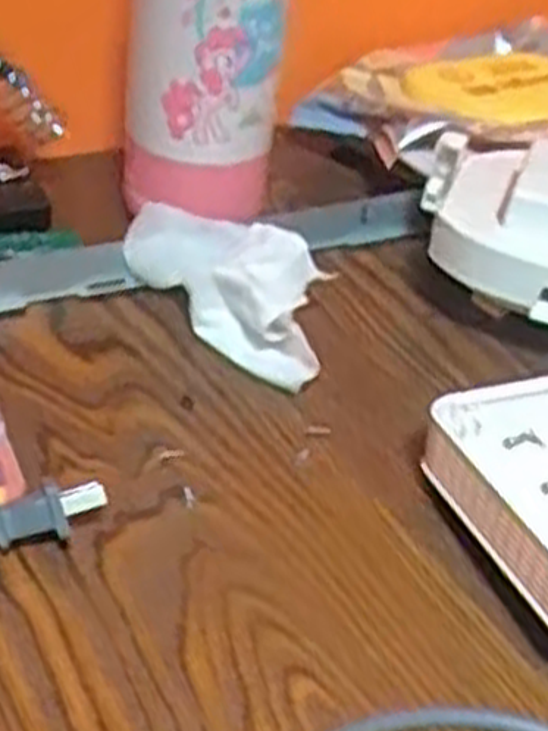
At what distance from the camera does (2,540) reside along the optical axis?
0.368 metres

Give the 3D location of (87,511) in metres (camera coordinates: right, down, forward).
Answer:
(-0.063, 0.049, 0.377)

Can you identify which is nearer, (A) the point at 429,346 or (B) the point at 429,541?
(B) the point at 429,541

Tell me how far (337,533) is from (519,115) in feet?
0.928

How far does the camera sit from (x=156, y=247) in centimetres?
49.8

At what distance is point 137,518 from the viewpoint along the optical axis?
399 millimetres

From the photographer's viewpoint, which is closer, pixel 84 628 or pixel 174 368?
pixel 84 628

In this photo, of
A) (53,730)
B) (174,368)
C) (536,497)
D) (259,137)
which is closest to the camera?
(53,730)

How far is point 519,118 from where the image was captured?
59.7cm

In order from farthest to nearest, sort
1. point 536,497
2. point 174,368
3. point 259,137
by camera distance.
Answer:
point 259,137 > point 174,368 > point 536,497

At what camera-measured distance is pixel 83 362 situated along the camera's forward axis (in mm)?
460

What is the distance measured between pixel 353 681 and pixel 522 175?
23.8cm

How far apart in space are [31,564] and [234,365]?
5.46 inches

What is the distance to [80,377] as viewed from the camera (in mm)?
455

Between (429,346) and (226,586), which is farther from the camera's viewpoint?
(429,346)

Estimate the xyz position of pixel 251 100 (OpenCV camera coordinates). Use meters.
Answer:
(-0.010, -0.110, 0.499)

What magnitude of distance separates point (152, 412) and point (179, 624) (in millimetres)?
103

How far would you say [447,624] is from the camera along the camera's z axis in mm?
380

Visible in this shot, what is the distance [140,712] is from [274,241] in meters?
0.223

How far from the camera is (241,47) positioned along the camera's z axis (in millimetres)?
476

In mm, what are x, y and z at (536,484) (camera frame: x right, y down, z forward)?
(94, 43, 413)

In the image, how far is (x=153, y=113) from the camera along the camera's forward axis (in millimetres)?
497

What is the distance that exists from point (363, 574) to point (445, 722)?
6.7cm
